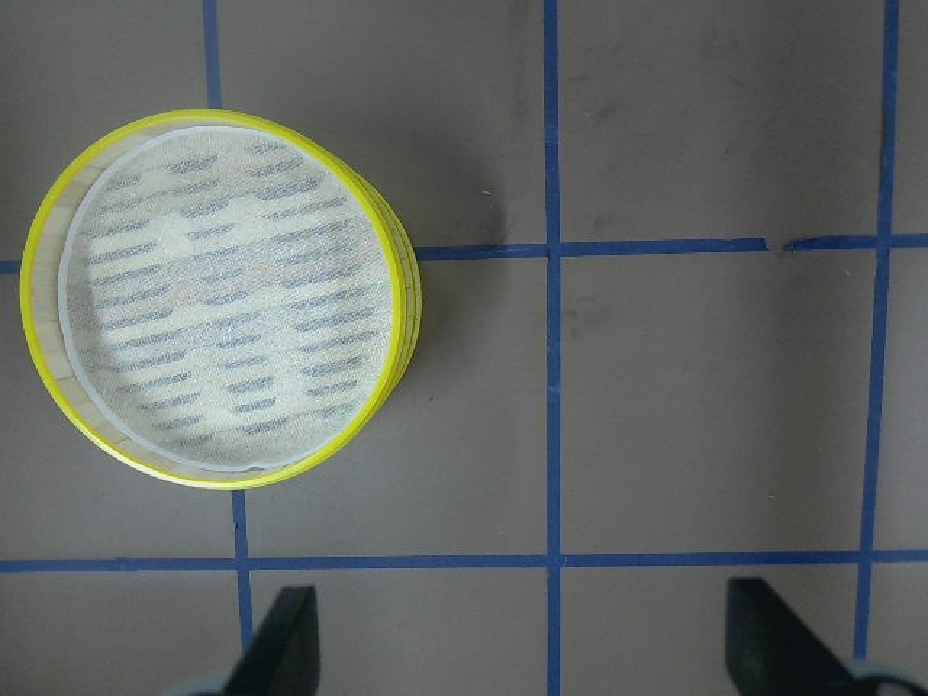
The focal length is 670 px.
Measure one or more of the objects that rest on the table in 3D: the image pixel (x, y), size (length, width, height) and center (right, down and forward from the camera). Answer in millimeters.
1. round yellow-rimmed container: [41, 264]; [222, 213, 123]; [-139, -32, 438] mm

